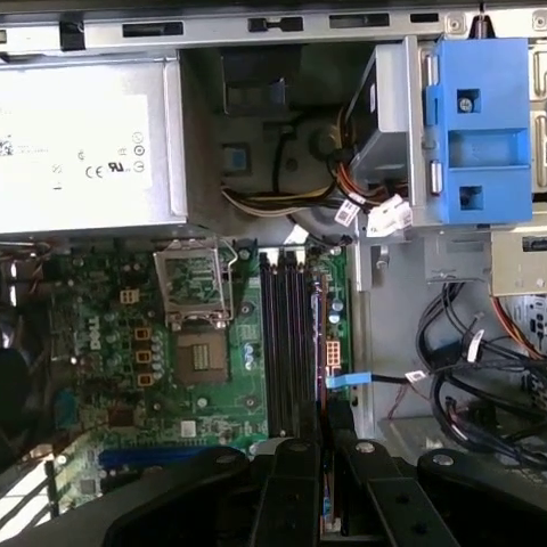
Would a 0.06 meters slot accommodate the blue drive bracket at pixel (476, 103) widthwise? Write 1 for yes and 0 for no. 1
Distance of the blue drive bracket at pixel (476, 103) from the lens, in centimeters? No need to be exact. 20 centimeters.
